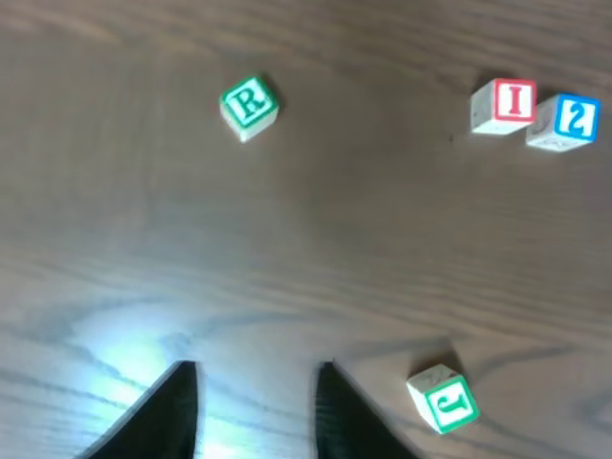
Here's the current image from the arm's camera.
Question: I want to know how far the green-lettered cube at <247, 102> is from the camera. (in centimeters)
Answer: 28.2 centimeters

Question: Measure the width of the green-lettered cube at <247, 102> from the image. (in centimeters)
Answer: 3.6 centimeters

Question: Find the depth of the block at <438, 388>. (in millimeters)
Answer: 278 millimeters

